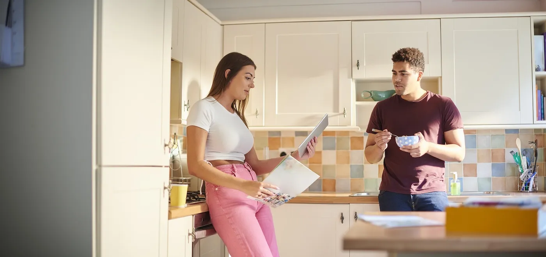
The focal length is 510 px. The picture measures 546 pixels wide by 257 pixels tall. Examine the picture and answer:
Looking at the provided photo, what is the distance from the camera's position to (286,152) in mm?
4004

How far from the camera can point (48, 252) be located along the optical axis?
5.76ft

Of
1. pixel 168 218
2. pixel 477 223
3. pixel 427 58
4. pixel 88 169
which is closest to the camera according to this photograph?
pixel 477 223

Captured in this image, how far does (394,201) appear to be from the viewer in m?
2.64

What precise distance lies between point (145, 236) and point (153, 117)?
1.61ft

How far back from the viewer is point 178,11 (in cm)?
297

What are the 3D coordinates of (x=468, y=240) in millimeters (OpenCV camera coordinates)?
(416, 239, 1093)

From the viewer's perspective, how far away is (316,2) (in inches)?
159

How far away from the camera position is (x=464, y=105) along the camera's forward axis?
11.6 feet

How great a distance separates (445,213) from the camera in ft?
5.57

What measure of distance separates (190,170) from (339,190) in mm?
1880

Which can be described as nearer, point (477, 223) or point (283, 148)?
point (477, 223)

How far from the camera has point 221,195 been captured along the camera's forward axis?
2334 mm

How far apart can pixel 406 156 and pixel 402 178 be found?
119mm

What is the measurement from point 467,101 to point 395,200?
1.26 m

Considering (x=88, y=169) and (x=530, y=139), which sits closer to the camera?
(x=88, y=169)

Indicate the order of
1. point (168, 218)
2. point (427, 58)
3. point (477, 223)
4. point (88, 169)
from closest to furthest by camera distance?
point (477, 223), point (88, 169), point (168, 218), point (427, 58)

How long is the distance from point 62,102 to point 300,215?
1.99 metres

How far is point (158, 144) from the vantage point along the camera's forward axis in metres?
2.20

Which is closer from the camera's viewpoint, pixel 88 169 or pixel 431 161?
pixel 88 169

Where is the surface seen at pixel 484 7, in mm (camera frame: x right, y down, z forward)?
(1600, -913, 3879)

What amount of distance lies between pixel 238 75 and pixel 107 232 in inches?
41.3

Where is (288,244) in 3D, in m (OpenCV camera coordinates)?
(0.10, 0.77, 3.40)
